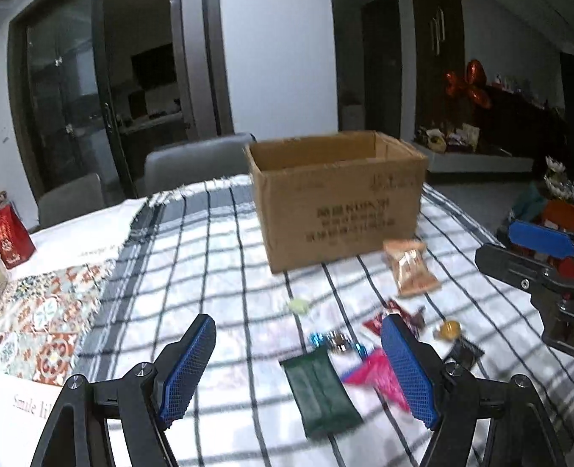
Q: Depth estimate for the orange packet located at x=409, y=268, please.
A: Around 306 millimetres.
Q: What's the range from the camera to the green packet located at x=320, y=393?
A: Around 204 millimetres.
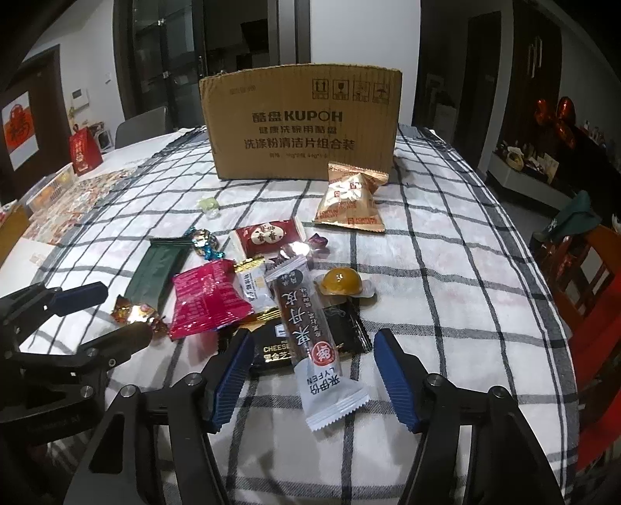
Q: Depth estimate for the orange jelly cup located at x=341, y=283, please.
A: Around 159 millimetres.
Q: What's the range from the camera to the black cheese packet located at x=271, y=343?
A: Around 135 millimetres.
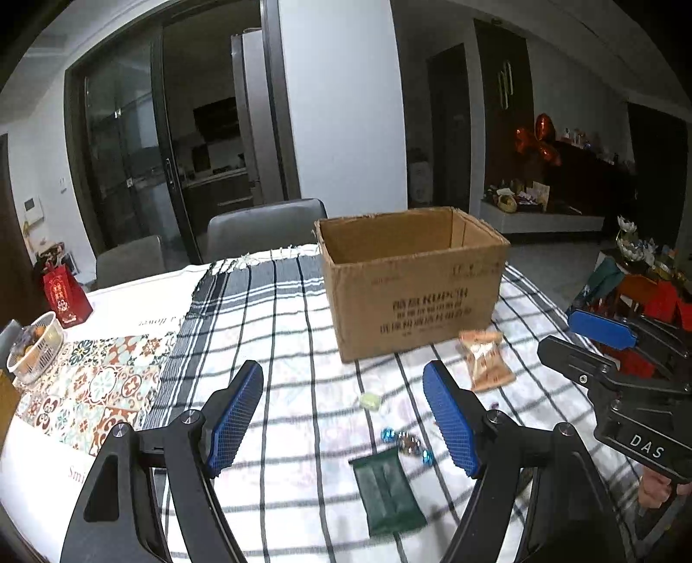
Q: Depth estimate for the tablecloth located at x=277, y=312, please.
A: Around 460 millimetres.
Q: What's the range from the camera to the box located at x=411, y=277?
A: Around 281 millimetres.
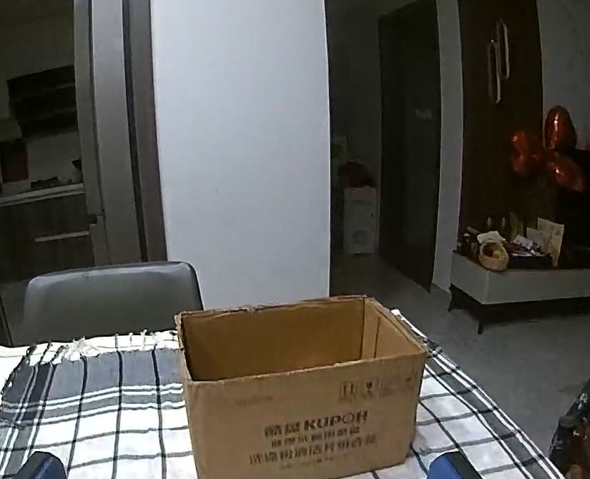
Q: Depth estimate for the open brown cardboard box located at x=300, y=401, please.
A: Around 368 millimetres.
Q: What's the range from the camera to point x=11, y=66?
A: Around 2851 millimetres.
